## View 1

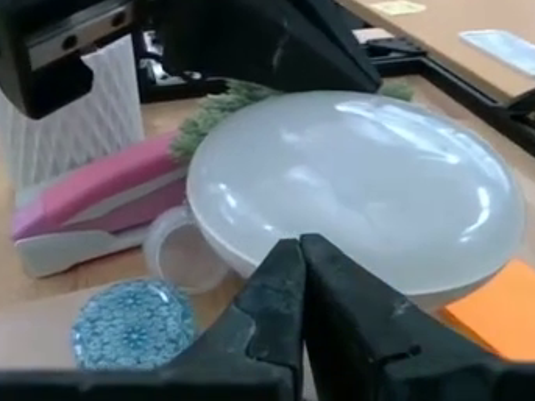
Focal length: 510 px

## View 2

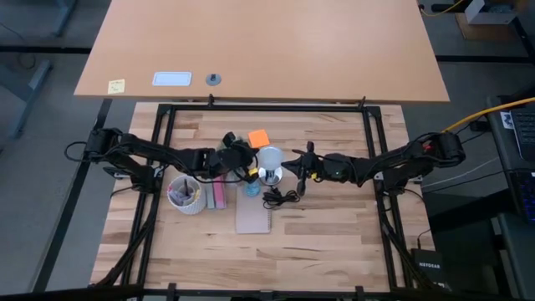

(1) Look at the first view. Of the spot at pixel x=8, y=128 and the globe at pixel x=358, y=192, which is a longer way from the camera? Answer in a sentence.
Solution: The spot at pixel x=8, y=128 is further away.
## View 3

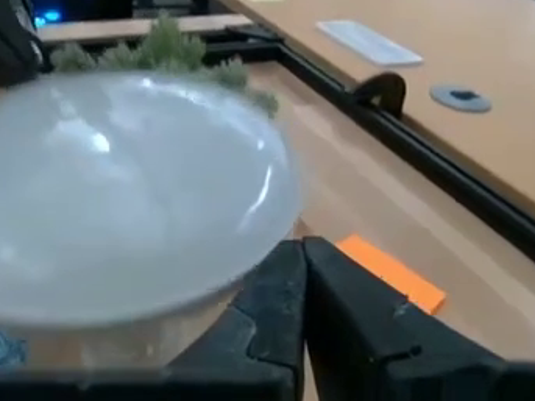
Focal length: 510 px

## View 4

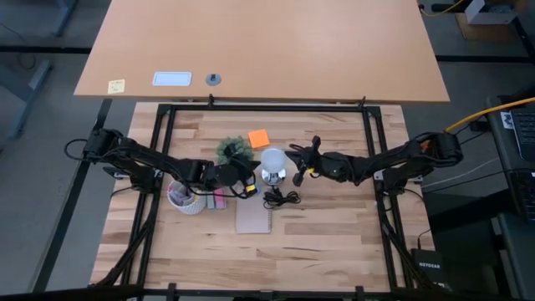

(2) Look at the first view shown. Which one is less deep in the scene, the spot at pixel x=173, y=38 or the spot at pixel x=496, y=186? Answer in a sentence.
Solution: The closer one is the spot at pixel x=496, y=186.
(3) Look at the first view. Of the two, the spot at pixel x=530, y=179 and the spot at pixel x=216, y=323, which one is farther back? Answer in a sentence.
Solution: The spot at pixel x=530, y=179, it's more distant.
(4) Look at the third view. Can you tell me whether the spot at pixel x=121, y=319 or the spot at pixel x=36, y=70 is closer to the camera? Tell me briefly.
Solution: Going with the spot at pixel x=121, y=319.
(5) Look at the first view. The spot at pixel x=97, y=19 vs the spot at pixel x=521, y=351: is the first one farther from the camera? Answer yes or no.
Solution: No.
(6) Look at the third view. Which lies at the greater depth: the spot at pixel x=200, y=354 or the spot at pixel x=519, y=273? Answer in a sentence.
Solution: It would be the spot at pixel x=519, y=273.
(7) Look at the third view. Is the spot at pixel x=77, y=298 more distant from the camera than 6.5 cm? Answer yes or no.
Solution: Yes.
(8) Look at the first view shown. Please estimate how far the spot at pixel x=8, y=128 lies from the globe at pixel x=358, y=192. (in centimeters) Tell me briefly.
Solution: Roughly 31.5 cm in a straight line.
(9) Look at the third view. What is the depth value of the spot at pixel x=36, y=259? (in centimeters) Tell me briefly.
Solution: Around 9.9 cm.
